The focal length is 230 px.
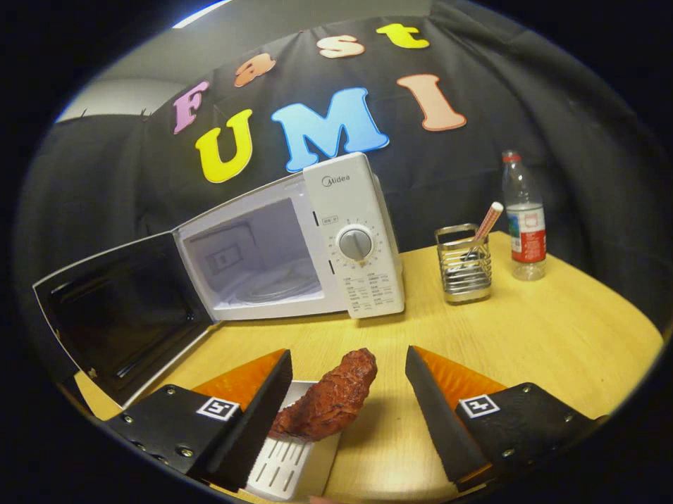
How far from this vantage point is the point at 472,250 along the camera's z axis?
0.257 m

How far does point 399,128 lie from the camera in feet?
1.973

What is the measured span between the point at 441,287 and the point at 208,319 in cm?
44.5

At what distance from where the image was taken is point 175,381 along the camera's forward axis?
9.77 inches

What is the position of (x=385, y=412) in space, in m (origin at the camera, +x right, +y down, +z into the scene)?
(0.039, 0.156, 0.147)

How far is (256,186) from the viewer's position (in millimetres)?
752

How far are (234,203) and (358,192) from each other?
0.174m

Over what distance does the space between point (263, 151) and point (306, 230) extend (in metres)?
0.616

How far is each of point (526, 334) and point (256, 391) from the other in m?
0.249

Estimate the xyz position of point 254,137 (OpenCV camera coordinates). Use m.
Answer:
(-0.309, -0.484, 0.715)

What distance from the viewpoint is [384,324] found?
0.281m

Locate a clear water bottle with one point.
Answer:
[524,222]

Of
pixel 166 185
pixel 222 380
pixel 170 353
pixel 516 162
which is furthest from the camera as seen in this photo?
pixel 166 185

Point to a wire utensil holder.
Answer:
(464,265)

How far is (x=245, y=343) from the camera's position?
12.37 inches

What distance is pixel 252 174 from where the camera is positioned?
747mm

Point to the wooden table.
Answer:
[548,338]

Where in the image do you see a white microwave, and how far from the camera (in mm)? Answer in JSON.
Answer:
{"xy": [316, 241], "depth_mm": 289}

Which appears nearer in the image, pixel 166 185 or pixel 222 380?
pixel 222 380

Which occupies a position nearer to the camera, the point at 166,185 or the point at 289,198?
the point at 289,198

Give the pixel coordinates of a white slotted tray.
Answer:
(287,457)

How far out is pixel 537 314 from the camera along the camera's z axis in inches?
7.12
